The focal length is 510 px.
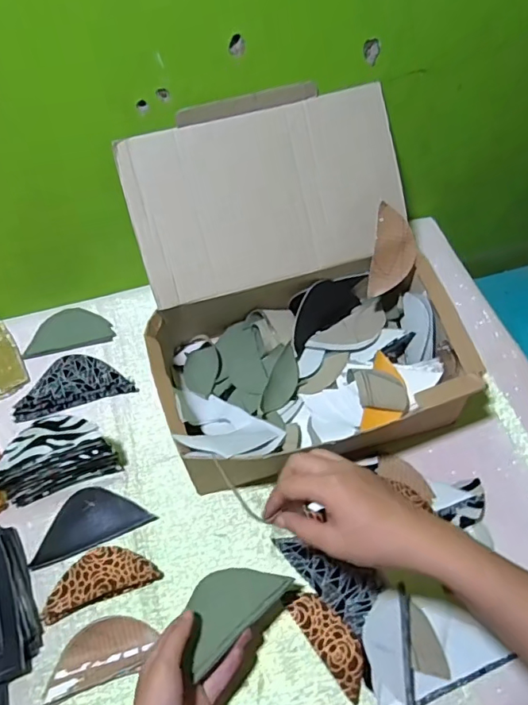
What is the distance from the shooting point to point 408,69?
57.3 cm

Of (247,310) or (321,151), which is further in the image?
(247,310)

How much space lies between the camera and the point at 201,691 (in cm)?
42.7

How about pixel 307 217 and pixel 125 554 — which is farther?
pixel 307 217

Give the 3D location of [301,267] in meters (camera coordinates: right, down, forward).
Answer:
(0.045, -0.102, 0.604)

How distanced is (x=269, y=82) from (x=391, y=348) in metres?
0.333

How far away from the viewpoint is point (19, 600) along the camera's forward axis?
1.634 ft

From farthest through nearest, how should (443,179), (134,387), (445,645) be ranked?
(443,179)
(134,387)
(445,645)

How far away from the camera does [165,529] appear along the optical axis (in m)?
0.551

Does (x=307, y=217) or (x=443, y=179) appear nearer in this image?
(x=307, y=217)

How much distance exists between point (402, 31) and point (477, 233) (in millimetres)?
377

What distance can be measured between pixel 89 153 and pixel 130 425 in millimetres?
318

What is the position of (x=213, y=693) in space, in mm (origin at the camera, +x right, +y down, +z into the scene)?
(-42, 287, 430)

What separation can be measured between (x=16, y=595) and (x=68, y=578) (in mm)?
49

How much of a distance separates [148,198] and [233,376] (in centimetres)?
23.0

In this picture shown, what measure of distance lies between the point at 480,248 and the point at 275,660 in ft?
2.234

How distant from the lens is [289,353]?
606 millimetres

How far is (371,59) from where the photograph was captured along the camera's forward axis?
1.813ft

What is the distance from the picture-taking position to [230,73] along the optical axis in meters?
0.523

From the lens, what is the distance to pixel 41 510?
56.9 cm

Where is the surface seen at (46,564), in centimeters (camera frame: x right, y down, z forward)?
(-23.2, 22.5, 54.1)

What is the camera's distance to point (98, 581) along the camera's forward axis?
514 mm

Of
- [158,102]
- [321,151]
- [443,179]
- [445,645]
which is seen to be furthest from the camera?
[443,179]
